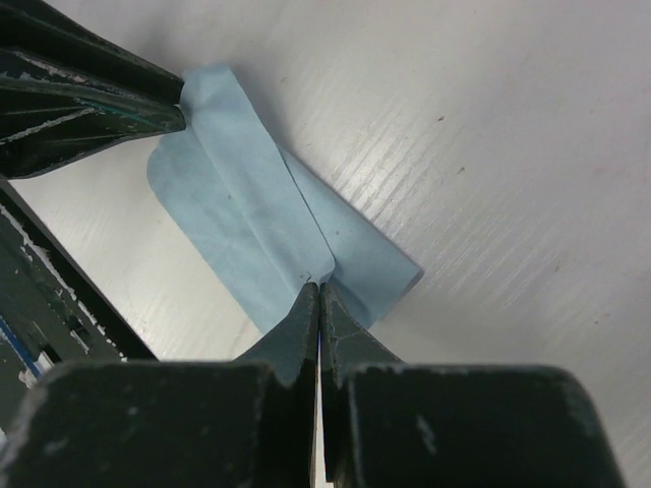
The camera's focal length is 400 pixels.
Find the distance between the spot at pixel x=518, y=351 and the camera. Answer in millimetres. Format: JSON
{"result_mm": 135}
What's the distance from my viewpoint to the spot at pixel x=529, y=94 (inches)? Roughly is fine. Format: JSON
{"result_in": 5}
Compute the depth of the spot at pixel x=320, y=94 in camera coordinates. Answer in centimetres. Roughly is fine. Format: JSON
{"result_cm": 16}
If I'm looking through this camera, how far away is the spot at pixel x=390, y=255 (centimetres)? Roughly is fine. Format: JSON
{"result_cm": 15}
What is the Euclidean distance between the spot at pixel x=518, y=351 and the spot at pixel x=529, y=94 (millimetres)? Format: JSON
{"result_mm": 87}
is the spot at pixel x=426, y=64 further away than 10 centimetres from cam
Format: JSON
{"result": true}
